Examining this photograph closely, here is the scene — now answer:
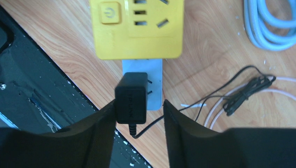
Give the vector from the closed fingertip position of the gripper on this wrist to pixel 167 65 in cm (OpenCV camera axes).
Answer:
(3.2, -4.1, 4.0)

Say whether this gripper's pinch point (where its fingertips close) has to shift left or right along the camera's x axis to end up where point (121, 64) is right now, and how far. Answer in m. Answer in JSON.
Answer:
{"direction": "left", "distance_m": 0.026}

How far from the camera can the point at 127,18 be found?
95mm

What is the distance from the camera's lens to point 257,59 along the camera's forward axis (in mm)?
180

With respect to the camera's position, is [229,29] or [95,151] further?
[229,29]

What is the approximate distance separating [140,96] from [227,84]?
13.0 centimetres

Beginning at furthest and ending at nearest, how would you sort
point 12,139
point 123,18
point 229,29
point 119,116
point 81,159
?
point 229,29
point 119,116
point 123,18
point 81,159
point 12,139

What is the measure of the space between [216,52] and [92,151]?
169 millimetres

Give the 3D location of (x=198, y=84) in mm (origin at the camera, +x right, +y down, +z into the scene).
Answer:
(67, 2, 194)

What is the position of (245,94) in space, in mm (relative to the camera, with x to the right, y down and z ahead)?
(120, 14, 181)

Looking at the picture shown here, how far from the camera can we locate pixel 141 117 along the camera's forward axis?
127 millimetres

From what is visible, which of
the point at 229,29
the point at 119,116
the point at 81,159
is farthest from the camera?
the point at 229,29

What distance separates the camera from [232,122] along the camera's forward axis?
20.6cm

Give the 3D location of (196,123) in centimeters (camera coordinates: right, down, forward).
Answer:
(3.0, 2.4, 9.0)

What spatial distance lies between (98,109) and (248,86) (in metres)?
0.199

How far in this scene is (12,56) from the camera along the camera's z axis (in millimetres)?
197

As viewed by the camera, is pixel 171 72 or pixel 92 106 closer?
pixel 171 72

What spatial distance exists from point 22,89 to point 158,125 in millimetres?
200

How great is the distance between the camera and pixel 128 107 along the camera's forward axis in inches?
4.90

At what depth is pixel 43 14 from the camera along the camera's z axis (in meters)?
0.181

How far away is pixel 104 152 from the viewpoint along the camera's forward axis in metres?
0.100

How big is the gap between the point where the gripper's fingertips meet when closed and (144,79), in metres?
0.024

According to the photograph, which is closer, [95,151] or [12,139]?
[12,139]

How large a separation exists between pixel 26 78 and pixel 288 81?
1.121 ft

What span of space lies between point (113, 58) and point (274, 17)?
0.540 feet

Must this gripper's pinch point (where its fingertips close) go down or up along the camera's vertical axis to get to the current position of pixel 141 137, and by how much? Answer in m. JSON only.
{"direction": "down", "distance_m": 0.061}

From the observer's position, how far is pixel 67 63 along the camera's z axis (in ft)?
0.645
